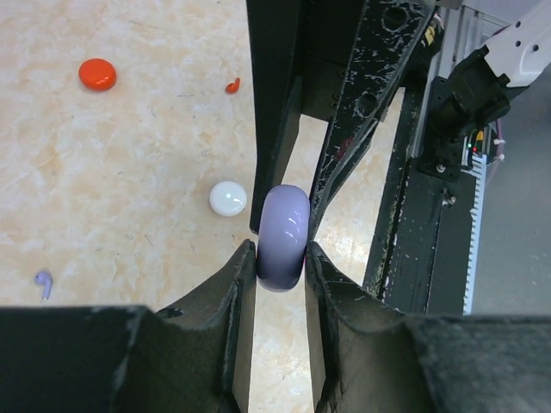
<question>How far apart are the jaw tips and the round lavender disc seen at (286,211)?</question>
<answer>0.02 m</answer>
